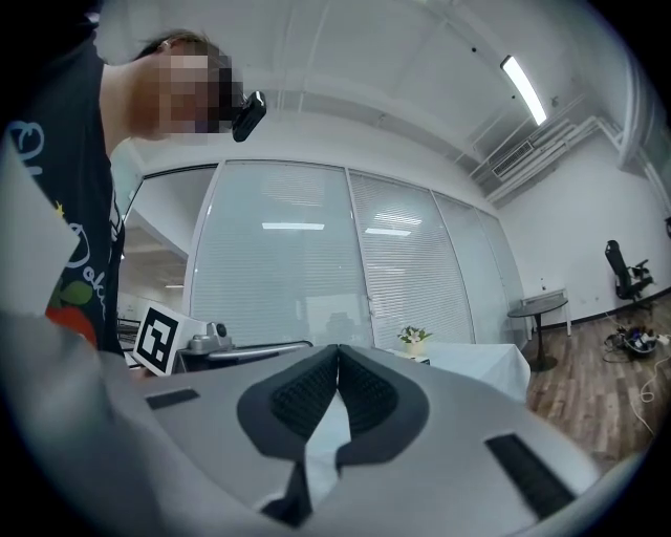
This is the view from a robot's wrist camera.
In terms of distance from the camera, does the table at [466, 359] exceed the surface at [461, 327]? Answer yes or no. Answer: no
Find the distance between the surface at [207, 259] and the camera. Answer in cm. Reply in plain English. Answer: The distance from the camera to the surface at [207, 259] is 81.2 centimetres.
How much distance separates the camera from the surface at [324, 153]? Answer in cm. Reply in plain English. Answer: The estimated depth of the surface at [324, 153] from the camera is 135.1 centimetres.
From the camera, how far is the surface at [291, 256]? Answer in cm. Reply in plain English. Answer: The surface at [291, 256] sits 97.5 centimetres from the camera.
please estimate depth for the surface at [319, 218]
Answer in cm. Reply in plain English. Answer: From the viewpoint of this photo, the surface at [319, 218] is 111.8 centimetres away.
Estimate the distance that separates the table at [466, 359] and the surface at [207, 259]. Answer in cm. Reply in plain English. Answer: The surface at [207, 259] lies at a distance from the table at [466, 359] of about 151.4 centimetres.
